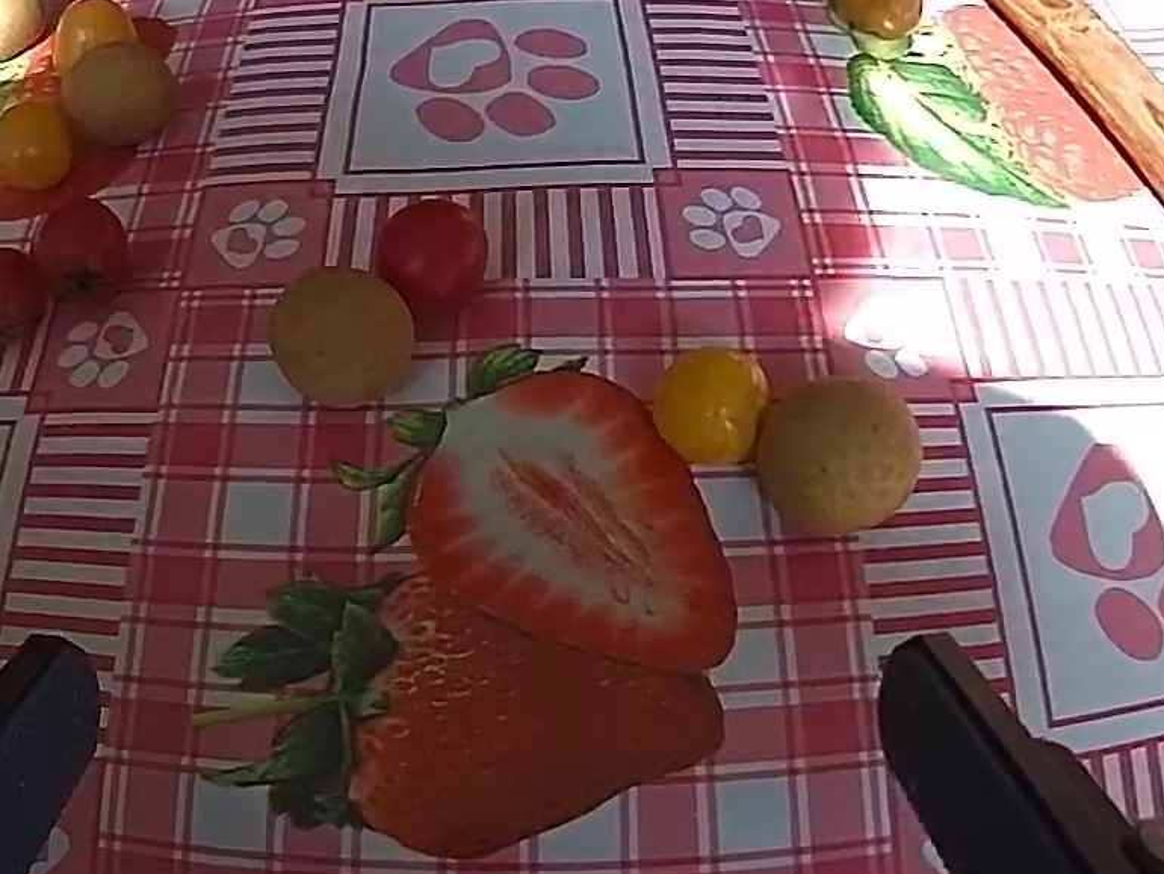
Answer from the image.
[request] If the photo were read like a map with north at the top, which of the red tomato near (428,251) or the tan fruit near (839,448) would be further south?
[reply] The tan fruit.
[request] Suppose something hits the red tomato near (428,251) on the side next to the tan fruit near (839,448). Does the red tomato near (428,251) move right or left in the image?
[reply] Left.
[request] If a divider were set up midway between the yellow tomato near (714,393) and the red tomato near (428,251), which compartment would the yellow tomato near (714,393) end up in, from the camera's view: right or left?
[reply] Right.
